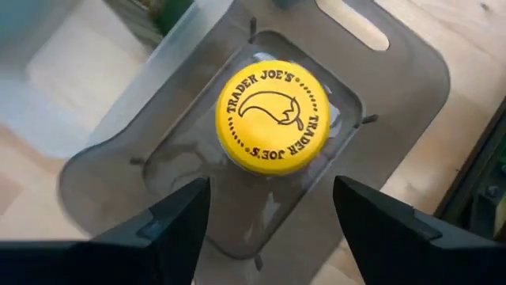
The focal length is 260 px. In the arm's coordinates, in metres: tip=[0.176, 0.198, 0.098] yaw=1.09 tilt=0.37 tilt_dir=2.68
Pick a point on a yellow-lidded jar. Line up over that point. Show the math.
Yellow-lidded jar: at (272, 117)
Spot straight below the gripper: (266, 165)
Offset right in the picture ≈ -0.003 m
Offset up in the picture ≈ 0.029 m
Picture right, in the arm's axes = (cos(yaw), sin(yaw)) = (cos(1.09), sin(1.09)) = (0.462, 0.887)
Picture up, in the arm's axes = (-sin(yaw), cos(yaw)) = (-0.887, 0.462)
Move = offset right × picture right + offset up × picture up = -0.003 × (0.462, 0.887) + 0.029 × (-0.887, 0.462) = (-0.027, 0.011) m
Target = tip + move = (0.176, 0.198) + (-0.027, 0.011) = (0.149, 0.209) m
Distance to move = √((-0.027)² + 0.011²) = 0.029 m
Lined up before moving (within 0.02 m)? 0.029 ≥ 0.02, so no
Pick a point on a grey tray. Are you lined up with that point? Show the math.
Grey tray: at (395, 71)
Spot straight below the gripper: (266, 165)
Offset right in the picture ≈ 0.118 m
Offset up in the picture ≈ 0.085 m
Picture right, in the arm's axes = (cos(yaw), sin(yaw)) = (cos(1.09), sin(1.09)) = (0.462, 0.887)
Picture up, in the arm's axes = (-sin(yaw), cos(yaw)) = (-0.887, 0.462)
Move = offset right × picture right + offset up × picture up = 0.118 × (0.462, 0.887) + 0.085 × (-0.887, 0.462) = (-0.021, 0.144) m
Target = tip + move = (0.176, 0.198) + (-0.021, 0.144) = (0.155, 0.342) m
Distance to move = √((-0.021)² + 0.144²) = 0.146 m
Lined up (within 0.02 m)? 0.146 ≥ 0.02, so no
